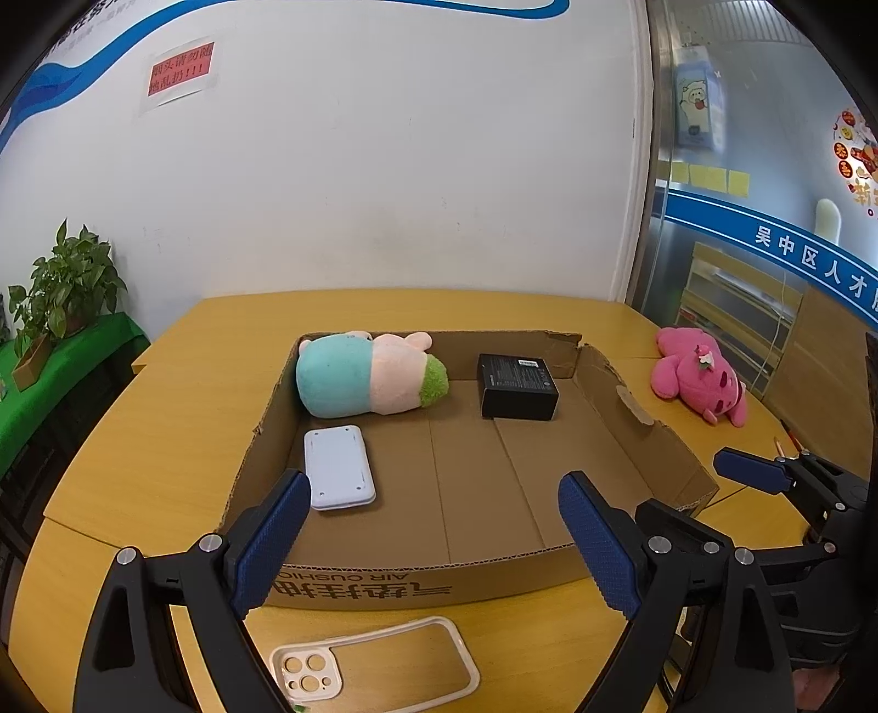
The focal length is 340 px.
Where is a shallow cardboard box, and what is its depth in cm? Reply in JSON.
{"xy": [384, 587], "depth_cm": 19.5}
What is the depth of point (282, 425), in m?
0.340
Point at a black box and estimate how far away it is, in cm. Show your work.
Location: (516, 386)
Edges: (478, 386), (557, 389)
Apparent span = sqrt((557 - 478)**2 + (389 - 386)**2) = 79 px
True span ~ 10.7 cm
Distance = focal length * true span / apparent span = 340 * 10.7 / 79 = 46.1 cm
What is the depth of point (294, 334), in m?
0.641
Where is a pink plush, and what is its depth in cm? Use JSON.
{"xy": [697, 381], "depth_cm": 46.8}
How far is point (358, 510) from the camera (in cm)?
30.7
